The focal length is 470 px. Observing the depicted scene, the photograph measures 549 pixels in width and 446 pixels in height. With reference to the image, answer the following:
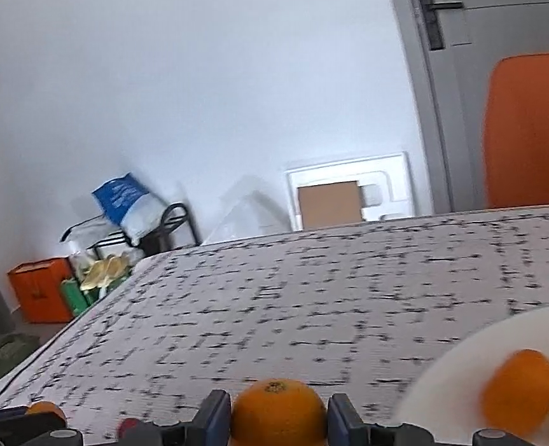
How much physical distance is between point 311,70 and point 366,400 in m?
1.561

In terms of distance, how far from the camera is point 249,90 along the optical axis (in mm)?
1777

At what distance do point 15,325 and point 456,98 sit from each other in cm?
257.2

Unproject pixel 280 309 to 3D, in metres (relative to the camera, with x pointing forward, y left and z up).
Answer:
(0.392, -0.005, -0.072)

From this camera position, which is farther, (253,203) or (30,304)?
(30,304)

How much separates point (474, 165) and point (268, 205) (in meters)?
0.808

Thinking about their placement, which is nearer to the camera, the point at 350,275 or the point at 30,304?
the point at 350,275

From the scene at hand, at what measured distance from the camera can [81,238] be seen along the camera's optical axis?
204.2 centimetres

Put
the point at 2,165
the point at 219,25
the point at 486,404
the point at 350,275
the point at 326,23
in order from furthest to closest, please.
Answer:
the point at 2,165
the point at 219,25
the point at 326,23
the point at 350,275
the point at 486,404

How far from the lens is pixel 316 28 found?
160.4cm

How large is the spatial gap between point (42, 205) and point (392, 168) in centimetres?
175.1

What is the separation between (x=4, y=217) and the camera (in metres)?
2.407

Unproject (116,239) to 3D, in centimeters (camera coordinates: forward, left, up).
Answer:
(204.9, 70.5, -6.2)

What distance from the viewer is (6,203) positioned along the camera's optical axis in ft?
7.766

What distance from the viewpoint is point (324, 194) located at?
1.777m

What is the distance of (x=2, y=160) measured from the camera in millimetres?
2265

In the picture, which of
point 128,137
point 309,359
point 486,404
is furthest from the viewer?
point 128,137

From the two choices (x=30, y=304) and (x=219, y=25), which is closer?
(x=219, y=25)

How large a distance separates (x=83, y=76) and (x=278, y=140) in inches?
37.51

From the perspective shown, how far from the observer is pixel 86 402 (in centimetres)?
32.4

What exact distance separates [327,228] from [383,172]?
121.4 cm

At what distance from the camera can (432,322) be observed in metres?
0.311

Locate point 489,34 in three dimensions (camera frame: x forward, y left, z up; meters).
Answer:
(1.410, -0.716, 0.662)
